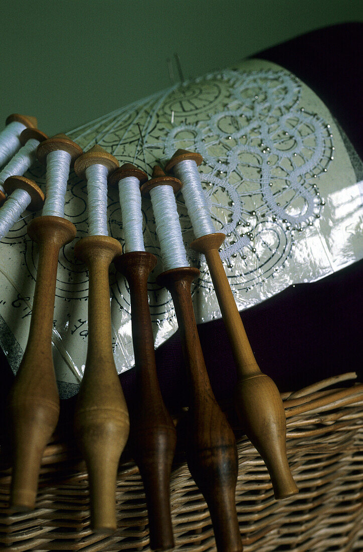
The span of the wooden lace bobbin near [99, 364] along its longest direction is 11.8 cm.
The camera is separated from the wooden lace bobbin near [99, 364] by 17.3 cm.
